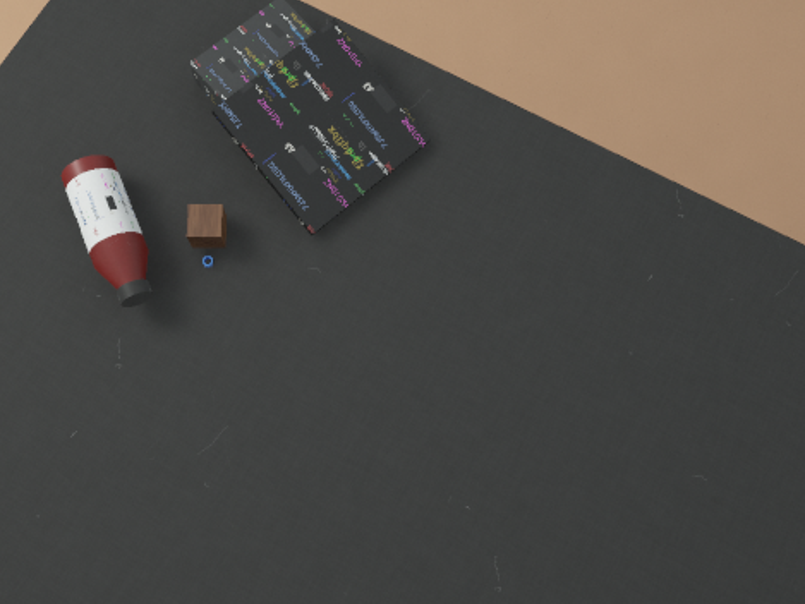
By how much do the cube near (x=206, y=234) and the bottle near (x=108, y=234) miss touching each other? 38 millimetres
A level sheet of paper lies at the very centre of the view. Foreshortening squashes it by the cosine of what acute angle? 16 deg
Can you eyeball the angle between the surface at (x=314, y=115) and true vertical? 75 deg
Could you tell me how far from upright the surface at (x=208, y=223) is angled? 90 deg
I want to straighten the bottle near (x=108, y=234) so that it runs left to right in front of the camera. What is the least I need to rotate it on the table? 65 deg
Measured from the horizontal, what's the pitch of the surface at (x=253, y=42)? 0 deg
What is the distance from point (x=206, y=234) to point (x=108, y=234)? 87 millimetres
